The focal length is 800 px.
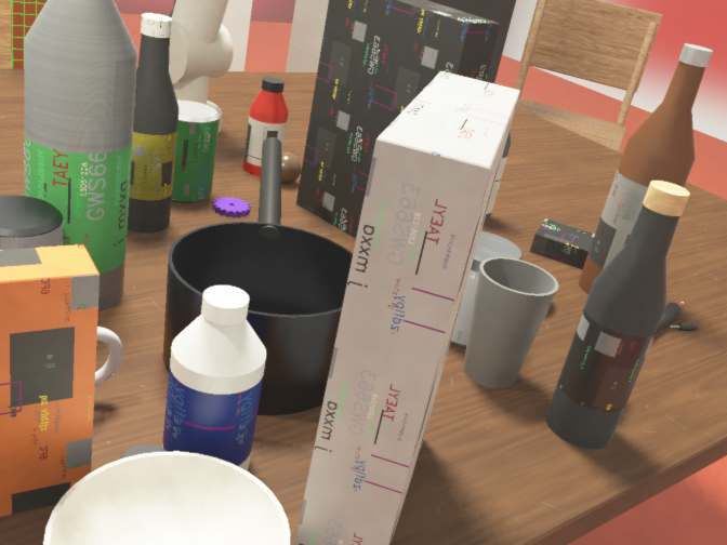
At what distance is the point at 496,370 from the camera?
733 millimetres

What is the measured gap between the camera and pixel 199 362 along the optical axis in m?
0.518

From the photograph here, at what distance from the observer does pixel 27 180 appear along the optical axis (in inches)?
26.76

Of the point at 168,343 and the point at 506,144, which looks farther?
the point at 506,144

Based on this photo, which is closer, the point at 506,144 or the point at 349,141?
the point at 349,141

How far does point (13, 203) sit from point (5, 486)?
253 mm

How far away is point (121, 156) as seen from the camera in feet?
2.239

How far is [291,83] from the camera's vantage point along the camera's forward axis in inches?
63.07

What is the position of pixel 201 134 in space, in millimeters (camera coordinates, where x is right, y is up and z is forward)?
(-192, 164, 949)

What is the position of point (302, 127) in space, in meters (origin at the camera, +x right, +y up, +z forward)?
(-0.104, 0.247, 1.357)

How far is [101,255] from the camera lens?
2.325ft

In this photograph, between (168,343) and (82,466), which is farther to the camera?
(168,343)

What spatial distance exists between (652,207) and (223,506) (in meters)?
0.382

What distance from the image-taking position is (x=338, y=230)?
3.278 feet

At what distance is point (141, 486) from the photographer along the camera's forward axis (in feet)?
1.688

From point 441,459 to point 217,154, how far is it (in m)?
0.674

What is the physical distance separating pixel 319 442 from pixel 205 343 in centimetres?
11.6
